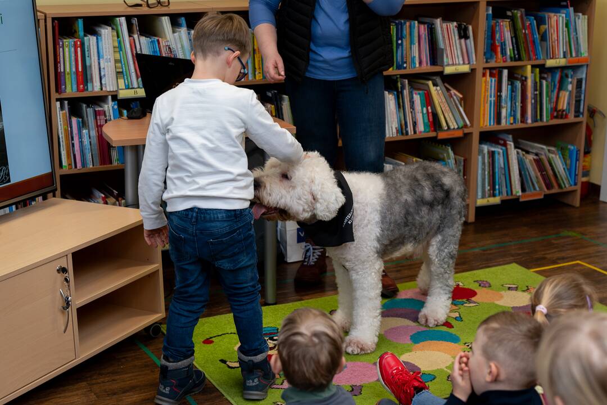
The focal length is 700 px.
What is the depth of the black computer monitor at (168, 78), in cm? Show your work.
Edge pixels: (138, 69), (193, 69)
True size ≈ 22.8 cm
Size in the image = 193 − 138 = 55 px
Distance = focal length × true size / size in the image = 700 × 22.8 / 55 = 290.2 cm
